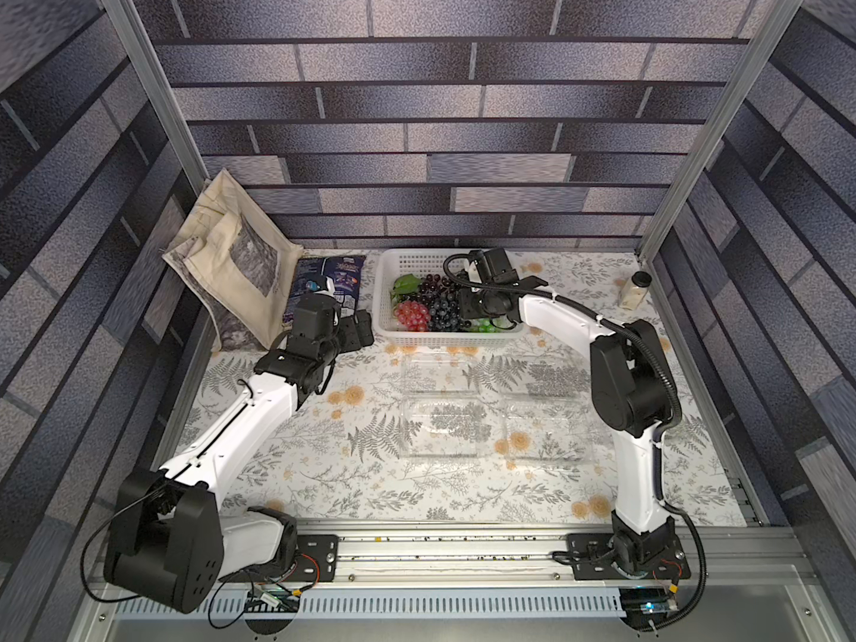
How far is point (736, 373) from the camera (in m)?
0.918
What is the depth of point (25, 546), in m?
0.614
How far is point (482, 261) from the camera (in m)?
0.824
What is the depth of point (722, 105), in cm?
92.1
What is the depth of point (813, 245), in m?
0.738
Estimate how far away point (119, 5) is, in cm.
76.3
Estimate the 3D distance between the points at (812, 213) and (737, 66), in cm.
35.4
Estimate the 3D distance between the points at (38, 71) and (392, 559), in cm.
95.5
